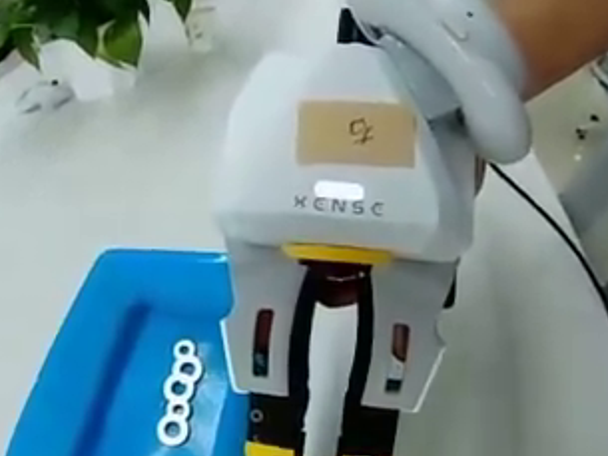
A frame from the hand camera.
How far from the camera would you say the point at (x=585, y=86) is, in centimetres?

253.5 centimetres

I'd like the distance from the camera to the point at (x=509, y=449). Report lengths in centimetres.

20.0 centimetres

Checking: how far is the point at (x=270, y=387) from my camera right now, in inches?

6.1 inches

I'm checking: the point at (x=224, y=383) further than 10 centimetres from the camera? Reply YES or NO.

YES

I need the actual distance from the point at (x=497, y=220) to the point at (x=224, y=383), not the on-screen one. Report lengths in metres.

0.267 metres

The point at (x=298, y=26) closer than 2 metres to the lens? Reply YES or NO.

YES

